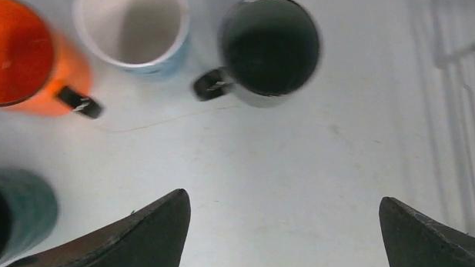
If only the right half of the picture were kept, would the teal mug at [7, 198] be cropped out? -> yes
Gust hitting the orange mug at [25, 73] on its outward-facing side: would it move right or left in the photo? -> right
